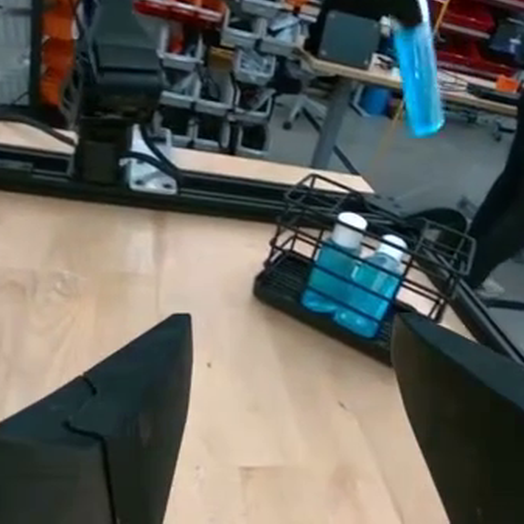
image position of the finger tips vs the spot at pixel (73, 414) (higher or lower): higher
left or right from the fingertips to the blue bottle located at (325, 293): right
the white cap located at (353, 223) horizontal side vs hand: right
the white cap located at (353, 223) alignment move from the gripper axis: right 7.7cm / down 6.8cm
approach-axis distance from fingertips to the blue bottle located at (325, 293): 28.0cm
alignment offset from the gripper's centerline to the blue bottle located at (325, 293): right 5.7cm / down 12.7cm
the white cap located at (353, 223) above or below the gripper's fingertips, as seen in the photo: above
